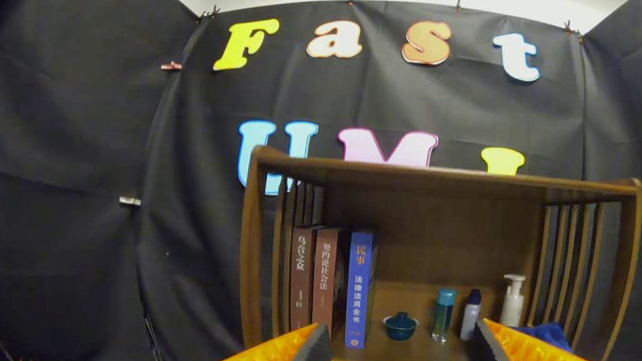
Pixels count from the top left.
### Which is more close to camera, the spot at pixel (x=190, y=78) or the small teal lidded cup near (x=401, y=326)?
The small teal lidded cup near (x=401, y=326)

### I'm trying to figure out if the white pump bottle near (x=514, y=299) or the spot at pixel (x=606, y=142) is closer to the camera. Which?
The white pump bottle near (x=514, y=299)

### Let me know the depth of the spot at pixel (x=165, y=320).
111.0 cm

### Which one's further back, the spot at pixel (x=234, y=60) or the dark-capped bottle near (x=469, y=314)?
The spot at pixel (x=234, y=60)

